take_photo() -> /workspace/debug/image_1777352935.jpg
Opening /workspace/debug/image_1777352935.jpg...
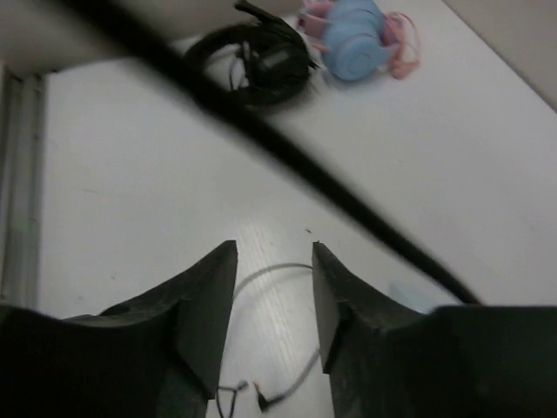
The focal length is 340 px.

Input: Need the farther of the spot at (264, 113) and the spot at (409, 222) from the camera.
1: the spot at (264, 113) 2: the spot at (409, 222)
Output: 1
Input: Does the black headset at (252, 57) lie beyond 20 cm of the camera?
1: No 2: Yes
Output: 2
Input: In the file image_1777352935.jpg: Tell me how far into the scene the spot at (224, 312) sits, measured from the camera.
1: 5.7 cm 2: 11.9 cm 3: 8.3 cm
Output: 2
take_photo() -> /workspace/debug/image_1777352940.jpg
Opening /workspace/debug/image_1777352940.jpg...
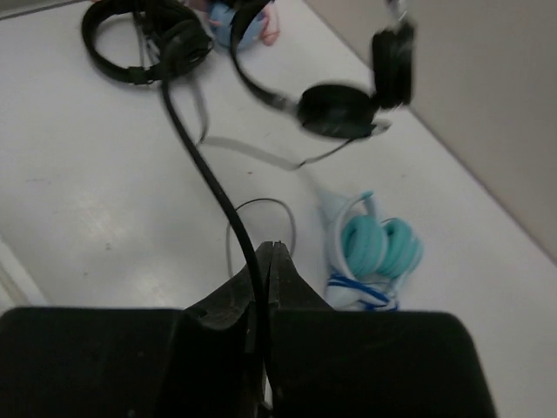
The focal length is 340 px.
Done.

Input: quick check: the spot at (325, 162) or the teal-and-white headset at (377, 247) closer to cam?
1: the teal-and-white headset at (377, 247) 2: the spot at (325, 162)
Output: 1
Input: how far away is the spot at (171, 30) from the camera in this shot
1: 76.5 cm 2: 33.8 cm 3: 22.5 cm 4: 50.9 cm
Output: 4
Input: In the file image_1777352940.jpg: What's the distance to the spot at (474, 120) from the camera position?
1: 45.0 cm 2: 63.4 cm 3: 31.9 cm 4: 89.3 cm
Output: 2
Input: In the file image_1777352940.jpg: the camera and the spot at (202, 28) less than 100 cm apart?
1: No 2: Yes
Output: 2
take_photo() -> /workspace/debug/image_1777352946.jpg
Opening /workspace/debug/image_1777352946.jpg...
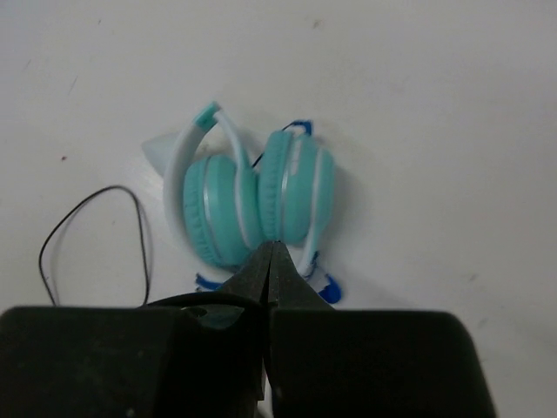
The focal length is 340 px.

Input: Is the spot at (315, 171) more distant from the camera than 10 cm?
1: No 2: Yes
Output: 2
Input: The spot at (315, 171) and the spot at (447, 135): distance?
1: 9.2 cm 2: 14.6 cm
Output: 2
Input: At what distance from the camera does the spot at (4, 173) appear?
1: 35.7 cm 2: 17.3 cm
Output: 1
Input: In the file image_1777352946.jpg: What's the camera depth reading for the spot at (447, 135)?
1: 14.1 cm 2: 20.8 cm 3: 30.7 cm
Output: 3
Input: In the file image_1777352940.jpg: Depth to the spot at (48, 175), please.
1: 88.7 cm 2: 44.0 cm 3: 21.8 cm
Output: 2
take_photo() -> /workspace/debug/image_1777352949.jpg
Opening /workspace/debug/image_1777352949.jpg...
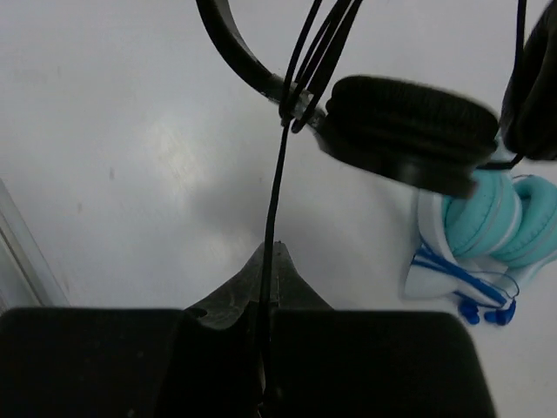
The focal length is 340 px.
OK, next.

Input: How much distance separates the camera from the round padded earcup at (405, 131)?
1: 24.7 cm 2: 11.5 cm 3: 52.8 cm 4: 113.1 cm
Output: 2
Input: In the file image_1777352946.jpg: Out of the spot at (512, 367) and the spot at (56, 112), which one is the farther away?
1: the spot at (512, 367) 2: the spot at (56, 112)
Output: 2
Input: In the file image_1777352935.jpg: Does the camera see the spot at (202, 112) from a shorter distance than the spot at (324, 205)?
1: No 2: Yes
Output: 1
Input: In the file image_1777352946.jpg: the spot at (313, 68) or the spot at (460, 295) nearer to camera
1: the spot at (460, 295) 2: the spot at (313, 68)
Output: 1
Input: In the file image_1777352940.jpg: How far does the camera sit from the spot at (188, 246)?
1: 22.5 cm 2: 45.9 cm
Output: 2
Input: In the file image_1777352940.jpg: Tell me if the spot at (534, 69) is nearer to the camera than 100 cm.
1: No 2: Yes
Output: 2
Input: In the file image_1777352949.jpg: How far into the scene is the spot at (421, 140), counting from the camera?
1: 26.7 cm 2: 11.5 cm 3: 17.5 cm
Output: 2
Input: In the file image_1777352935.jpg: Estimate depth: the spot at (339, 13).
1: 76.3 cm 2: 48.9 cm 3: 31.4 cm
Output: 2
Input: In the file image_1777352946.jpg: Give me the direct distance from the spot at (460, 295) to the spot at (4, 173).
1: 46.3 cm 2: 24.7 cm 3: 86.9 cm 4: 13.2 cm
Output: 1
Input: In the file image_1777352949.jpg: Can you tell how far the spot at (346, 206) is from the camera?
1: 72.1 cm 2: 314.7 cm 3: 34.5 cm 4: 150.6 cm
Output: 3
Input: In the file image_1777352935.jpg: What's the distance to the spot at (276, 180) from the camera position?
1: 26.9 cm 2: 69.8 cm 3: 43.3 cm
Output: 3
